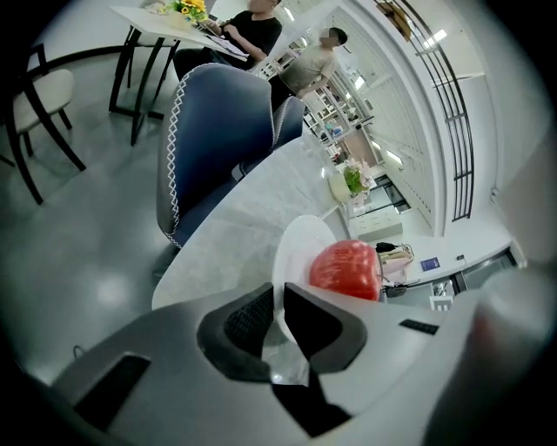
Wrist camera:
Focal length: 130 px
How far away does point (385, 249) sit from the point where this was shot? Report lengths in millimetres. Digits only.
Answer:
2711
Is point (381, 127) more remote from the camera than the thin white plate at (298, 248)? Answer yes or no.
Answer:
Yes
Can you measure point (256, 204) to point (381, 127)? Report lengths in millimetres. Digits only.
Answer:
5818
How far is point (382, 240) from where the picture was taken? Report lengths in millimetres. Digits only.
Answer:
3358
